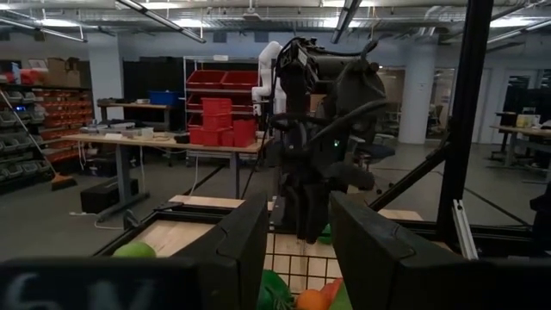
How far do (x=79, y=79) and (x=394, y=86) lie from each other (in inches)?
207.70

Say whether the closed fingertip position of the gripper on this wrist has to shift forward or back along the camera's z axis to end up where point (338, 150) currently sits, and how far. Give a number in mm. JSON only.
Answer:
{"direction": "forward", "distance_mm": 272}

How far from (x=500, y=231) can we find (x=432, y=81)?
5.353 m

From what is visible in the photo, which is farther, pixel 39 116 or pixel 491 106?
pixel 491 106

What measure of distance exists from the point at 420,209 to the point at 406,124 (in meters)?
2.784

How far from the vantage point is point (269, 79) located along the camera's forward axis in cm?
249.6

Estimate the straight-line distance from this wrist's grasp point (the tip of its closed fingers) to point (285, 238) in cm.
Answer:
57.5

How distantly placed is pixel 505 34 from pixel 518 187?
294.8cm

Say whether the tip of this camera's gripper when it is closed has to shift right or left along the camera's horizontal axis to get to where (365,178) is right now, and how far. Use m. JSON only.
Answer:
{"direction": "right", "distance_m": 0.094}

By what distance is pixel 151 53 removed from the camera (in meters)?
5.232

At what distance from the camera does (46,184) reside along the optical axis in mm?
3514

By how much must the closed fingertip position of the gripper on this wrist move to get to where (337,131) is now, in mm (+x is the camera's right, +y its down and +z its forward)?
(70, -54, 259)

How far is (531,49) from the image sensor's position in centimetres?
495.3

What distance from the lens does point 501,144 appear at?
5232mm

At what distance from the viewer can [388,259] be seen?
63 mm

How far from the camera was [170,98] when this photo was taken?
13.644 ft

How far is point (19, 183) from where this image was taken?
10.996ft

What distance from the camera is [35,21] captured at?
15.562 ft

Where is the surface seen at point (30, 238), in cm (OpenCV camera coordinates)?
(-202.8, 66.2, 226.6)

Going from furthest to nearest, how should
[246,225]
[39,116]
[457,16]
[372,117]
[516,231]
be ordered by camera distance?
[457,16]
[39,116]
[516,231]
[372,117]
[246,225]

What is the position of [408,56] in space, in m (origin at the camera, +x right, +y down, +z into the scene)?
(2.449, -1.888, 5.167)

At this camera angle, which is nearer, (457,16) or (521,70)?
(457,16)

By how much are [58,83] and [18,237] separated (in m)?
2.421

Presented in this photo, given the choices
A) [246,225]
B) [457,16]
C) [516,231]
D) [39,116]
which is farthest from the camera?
[457,16]

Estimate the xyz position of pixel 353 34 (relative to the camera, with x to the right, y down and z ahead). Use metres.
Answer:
(1.444, -2.344, 5.264)

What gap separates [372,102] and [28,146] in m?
4.548

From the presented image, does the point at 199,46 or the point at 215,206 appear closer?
the point at 215,206
